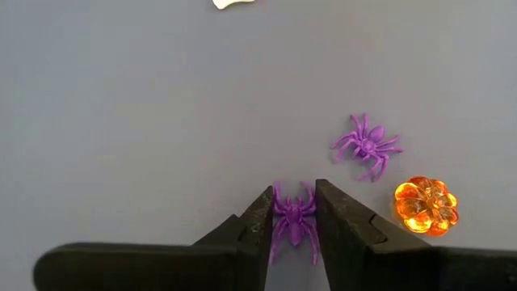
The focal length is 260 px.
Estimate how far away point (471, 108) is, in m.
0.132
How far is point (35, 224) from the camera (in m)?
0.098
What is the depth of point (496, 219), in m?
0.112
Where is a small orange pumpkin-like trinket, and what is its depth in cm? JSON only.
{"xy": [426, 204], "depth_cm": 10.2}
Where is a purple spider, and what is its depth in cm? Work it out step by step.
Position in the image: (372, 149)
Opposite edges: (344, 135), (387, 163)
Apparent span = √((387 - 344)² + (163 - 135)²) = 51 px
Physical span ≈ 2.2 cm
Depth = focal length × physical span / apparent span = 260 × 2.2 / 51 = 11.2 cm
